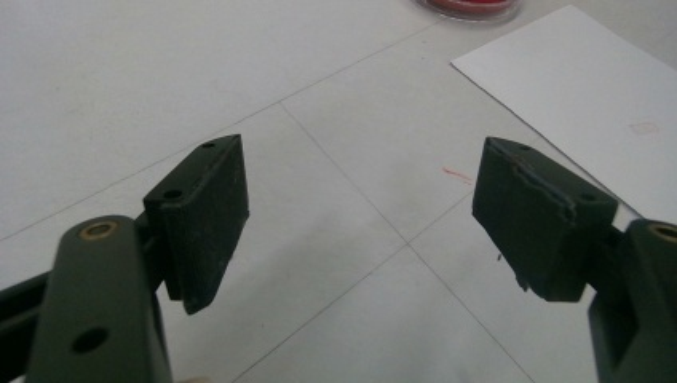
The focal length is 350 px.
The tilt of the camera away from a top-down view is 30 degrees.
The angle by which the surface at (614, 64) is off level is 1 degree.
